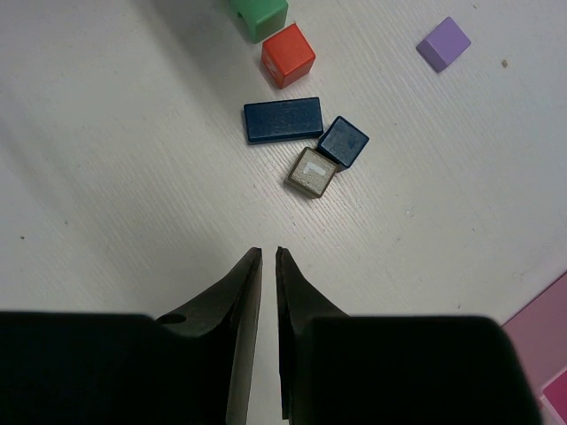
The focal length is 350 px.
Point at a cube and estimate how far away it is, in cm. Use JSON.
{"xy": [288, 57], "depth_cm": 25.3}
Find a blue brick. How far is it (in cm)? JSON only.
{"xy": [282, 119], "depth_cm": 27.0}
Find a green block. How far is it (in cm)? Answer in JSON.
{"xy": [264, 17], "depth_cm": 25.1}
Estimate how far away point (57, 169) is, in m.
0.267
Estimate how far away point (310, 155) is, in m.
0.258
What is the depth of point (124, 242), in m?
0.273
